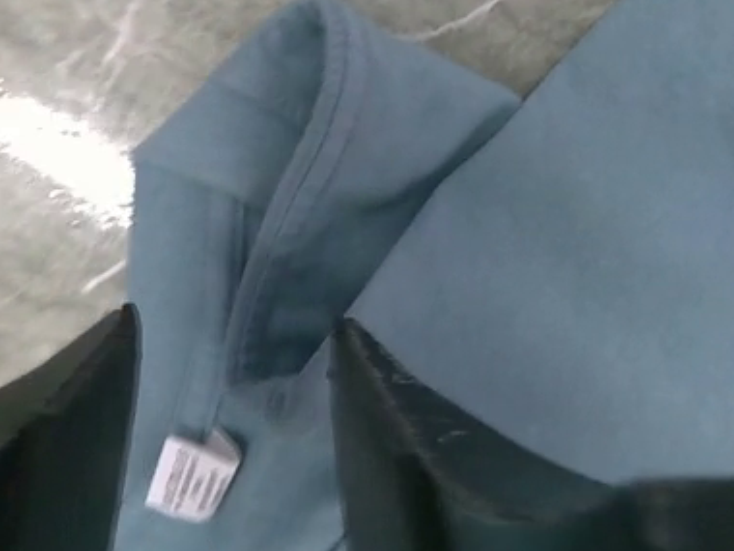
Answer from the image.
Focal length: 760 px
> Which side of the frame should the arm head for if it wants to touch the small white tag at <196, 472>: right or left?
left
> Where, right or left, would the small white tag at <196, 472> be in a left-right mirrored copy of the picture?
right
